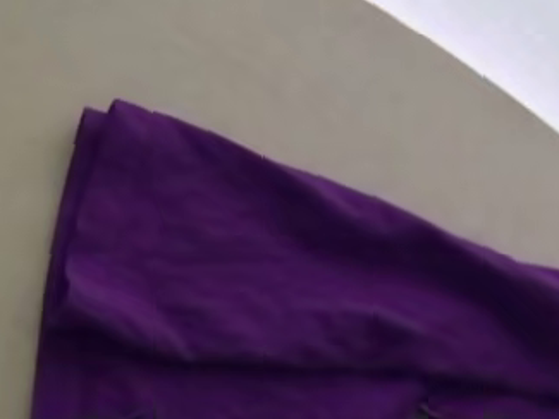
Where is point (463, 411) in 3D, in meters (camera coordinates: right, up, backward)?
(0.124, -0.132, -0.366)

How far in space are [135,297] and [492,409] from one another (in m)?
0.258

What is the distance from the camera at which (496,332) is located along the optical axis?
38.5 centimetres

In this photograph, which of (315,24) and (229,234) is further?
(315,24)

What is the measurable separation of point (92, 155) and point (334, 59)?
0.218m

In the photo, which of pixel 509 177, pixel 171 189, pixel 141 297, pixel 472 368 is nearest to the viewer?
pixel 141 297

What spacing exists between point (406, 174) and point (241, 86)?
139 mm

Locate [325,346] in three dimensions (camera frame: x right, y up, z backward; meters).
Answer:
(0.026, -0.076, -0.326)

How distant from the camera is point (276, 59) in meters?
0.418

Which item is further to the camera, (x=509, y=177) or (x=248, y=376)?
(x=509, y=177)

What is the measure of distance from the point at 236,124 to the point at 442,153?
7.25 inches

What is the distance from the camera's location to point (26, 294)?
0.888 feet

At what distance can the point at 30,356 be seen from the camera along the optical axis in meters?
0.260

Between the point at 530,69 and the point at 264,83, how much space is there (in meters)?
0.332

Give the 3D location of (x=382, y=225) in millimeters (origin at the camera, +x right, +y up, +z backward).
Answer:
(64, -10, -366)

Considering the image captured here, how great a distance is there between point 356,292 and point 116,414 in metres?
0.158

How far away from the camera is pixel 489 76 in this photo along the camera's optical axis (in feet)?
1.923

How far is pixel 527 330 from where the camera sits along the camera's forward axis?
0.392 meters

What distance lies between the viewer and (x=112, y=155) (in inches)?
12.21

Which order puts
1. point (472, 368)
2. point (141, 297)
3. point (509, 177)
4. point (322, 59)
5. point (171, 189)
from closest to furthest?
point (141, 297), point (171, 189), point (472, 368), point (322, 59), point (509, 177)

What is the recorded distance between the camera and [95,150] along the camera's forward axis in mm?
311

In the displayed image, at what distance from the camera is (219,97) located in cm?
37.9

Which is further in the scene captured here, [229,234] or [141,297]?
[229,234]
